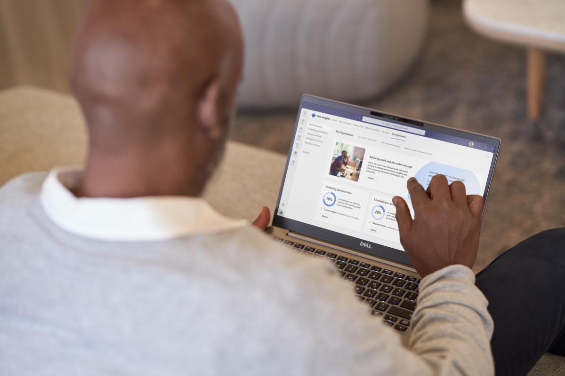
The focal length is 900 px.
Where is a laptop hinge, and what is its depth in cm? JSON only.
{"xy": [351, 251], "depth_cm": 130.8}
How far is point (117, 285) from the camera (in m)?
0.879
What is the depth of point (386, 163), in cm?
129.0
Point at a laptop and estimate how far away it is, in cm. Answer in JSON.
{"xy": [364, 192], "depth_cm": 129.9}
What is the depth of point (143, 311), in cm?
87.4
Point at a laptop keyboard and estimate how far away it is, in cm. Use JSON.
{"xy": [372, 285], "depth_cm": 124.0}
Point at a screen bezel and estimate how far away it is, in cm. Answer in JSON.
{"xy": [388, 118], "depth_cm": 129.5}
